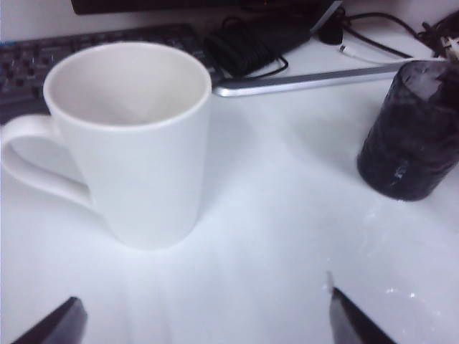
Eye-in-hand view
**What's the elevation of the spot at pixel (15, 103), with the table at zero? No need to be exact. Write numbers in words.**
Two centimetres.

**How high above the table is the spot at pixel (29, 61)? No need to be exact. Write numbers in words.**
Two centimetres.

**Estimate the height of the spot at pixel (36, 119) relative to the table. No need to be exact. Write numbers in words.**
Ten centimetres.

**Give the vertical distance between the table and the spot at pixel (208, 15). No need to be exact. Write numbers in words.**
Four centimetres.

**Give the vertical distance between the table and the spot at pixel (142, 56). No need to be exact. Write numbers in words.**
Eleven centimetres.

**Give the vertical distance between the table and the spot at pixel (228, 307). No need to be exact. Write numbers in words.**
Zero centimetres.

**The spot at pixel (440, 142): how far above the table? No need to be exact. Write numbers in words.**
Seven centimetres.

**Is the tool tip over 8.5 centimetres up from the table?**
Yes.

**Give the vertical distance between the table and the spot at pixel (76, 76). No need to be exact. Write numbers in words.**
Eleven centimetres.

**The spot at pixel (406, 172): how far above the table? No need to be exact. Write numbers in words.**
Three centimetres.

